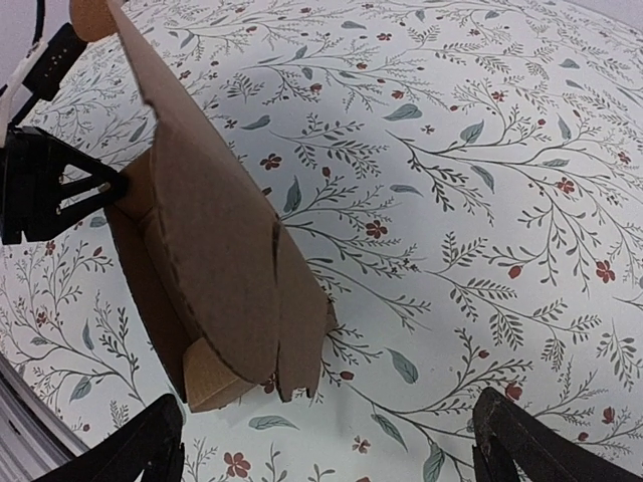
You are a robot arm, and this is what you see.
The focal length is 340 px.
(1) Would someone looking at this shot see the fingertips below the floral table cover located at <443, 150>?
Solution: Yes.
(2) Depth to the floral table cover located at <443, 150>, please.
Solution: 255 mm.
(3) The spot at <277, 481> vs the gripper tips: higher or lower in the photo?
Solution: Lower.
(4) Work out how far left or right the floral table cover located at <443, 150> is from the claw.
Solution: Right by 96 mm.
